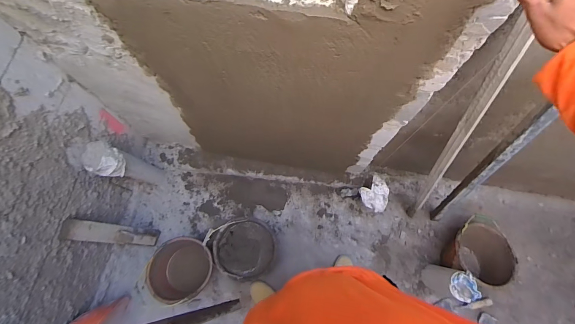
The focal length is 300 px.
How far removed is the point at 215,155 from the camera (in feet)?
4.96

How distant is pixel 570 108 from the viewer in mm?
365

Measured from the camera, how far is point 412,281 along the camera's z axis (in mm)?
1451

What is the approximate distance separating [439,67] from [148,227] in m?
1.39

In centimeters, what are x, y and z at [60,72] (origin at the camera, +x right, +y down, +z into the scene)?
(-70.4, -27.6, 92.1)

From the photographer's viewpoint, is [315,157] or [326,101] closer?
[326,101]

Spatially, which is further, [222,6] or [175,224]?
[175,224]

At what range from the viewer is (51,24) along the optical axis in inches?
29.49

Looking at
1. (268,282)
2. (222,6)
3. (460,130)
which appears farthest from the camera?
(268,282)

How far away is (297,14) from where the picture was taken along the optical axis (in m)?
0.57

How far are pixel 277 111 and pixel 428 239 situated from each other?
3.439 ft

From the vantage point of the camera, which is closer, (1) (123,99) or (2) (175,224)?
(1) (123,99)

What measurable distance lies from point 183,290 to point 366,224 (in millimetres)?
955

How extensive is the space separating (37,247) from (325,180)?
1.18 m

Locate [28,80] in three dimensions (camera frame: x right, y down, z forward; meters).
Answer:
(-0.724, -0.227, 0.832)

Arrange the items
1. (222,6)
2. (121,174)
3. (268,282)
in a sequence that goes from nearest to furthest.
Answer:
(222,6)
(121,174)
(268,282)

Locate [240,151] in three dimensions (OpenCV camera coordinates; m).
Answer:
(-0.233, -0.053, 1.473)

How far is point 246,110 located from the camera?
3.549 feet

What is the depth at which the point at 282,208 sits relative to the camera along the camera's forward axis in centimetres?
154.4

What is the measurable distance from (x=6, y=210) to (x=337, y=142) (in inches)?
42.62

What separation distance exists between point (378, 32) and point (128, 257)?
4.775ft

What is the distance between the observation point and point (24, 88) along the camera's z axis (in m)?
0.82

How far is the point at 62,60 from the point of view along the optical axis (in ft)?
2.88
